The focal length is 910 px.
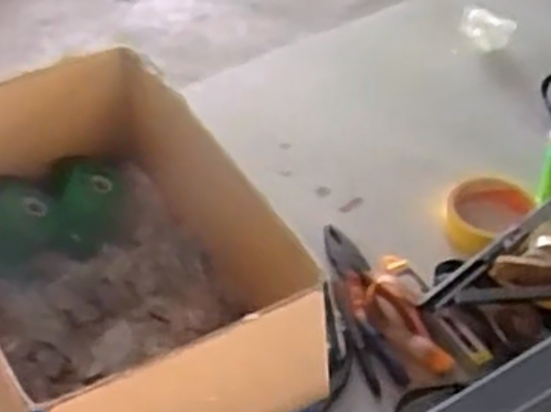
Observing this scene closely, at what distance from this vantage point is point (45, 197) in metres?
0.87

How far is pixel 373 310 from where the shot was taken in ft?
2.83

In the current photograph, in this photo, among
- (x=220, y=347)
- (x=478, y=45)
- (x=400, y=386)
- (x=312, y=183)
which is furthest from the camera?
(x=478, y=45)

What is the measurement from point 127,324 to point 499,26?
2.201 feet

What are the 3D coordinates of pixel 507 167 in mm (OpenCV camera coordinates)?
(250, -42, 1006)

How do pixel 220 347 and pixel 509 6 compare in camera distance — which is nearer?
pixel 220 347

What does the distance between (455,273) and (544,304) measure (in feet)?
0.27

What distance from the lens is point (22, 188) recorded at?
86.8 cm

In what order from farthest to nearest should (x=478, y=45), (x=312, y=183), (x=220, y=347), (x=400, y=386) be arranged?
(x=478, y=45) > (x=312, y=183) > (x=400, y=386) > (x=220, y=347)

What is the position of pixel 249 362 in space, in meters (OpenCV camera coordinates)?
(-0.019, 0.111, 0.653)

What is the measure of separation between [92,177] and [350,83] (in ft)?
1.39

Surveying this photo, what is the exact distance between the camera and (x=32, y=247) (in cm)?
84.9

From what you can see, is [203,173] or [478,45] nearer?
[203,173]

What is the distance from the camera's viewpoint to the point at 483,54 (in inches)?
46.35

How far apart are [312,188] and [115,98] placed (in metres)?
0.26

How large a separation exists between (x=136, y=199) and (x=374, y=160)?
0.28 m

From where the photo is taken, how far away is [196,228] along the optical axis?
87.4 centimetres

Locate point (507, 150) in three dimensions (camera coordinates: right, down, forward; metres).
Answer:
(0.254, -0.061, 1.019)

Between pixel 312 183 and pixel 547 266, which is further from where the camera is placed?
pixel 312 183

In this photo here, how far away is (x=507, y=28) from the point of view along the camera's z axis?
121.1 centimetres

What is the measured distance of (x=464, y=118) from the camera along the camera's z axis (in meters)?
1.06

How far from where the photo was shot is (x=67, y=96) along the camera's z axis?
847mm

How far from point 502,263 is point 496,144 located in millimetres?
202
